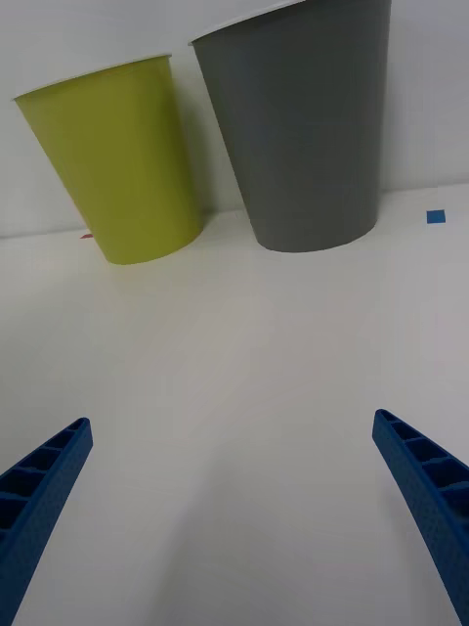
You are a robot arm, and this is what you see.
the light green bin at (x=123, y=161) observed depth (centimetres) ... 46.5
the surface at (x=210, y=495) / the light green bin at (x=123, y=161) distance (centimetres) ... 39.7
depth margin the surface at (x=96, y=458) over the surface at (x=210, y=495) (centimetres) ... 4.3
